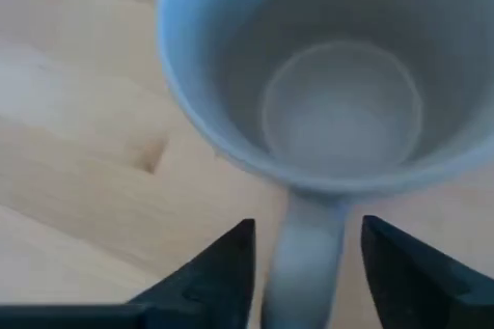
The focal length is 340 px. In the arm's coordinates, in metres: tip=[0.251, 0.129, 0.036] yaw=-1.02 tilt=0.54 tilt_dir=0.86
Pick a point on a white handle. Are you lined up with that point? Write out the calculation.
White handle: at (300, 290)
Spot straight below the gripper: (310, 234)
Error right in the image: about -0.001 m
Error up in the image: about -0.013 m
Image right, in the arm's axes = (cos(yaw), sin(yaw)) = (cos(-1.02), sin(-1.02)) = (0.523, -0.852)
Image up, in the arm's axes = (-sin(yaw), cos(yaw)) = (0.852, 0.523)
Move = error right * image right + error up * image up = -0.001 * (0.523, -0.852) + (-0.013) * (0.852, 0.523) = (-0.012, -0.006) m
Goal = tip + move = (0.251, 0.129) + (-0.012, -0.006) = (0.239, 0.123) m
Distance to move = sqrt((-0.012)^2 + (-0.006)^2) = 0.013 m
Lined up (within 0.02 m)? 0.013 < 0.02, so yes
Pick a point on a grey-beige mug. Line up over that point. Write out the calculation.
Grey-beige mug: at (357, 88)
Spot straight below the gripper: (310, 234)
Error right in the image: about 0.019 m
Error up in the image: about 0.067 m
Image right, in the arm's axes = (cos(yaw), sin(yaw)) = (cos(-1.02), sin(-1.02)) = (0.523, -0.852)
Image up, in the arm's axes = (-sin(yaw), cos(yaw)) = (0.852, 0.523)
Move = error right * image right + error up * image up = 0.019 * (0.523, -0.852) + 0.067 * (0.852, 0.523) = (0.067, 0.019) m
Goal = tip + move = (0.251, 0.129) + (0.067, 0.019) = (0.318, 0.148) m
Distance to move = sqrt(0.067^2 + 0.019^2) = 0.070 m
Lined up already (within 0.02 m)? 0.070 >= 0.02, so no
